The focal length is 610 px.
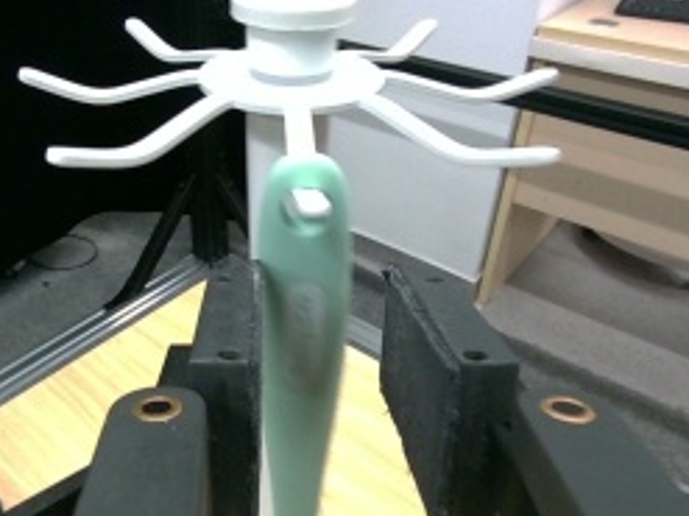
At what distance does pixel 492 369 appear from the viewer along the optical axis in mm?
75

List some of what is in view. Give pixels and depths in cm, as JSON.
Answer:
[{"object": "spatula", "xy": [297, 358], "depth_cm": 10.9}]

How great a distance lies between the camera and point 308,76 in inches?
4.89

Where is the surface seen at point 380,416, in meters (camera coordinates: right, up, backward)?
(0.033, -0.154, -0.589)

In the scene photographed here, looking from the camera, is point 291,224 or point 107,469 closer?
point 107,469

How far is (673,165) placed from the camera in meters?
1.307

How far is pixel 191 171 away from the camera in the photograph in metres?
1.650

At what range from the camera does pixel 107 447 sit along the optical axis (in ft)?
0.193

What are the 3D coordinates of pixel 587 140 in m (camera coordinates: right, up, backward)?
(0.514, 0.250, -1.375)

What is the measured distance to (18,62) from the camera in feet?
4.485

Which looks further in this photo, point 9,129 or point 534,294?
point 534,294

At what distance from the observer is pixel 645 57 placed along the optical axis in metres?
1.217

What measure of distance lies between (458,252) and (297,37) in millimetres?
1567

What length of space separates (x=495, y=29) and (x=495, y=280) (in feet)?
2.165

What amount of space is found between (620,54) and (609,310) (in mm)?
737

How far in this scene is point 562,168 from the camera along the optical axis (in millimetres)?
1432

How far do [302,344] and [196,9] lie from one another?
1.305 meters

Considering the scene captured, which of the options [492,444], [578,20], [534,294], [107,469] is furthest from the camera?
[534,294]
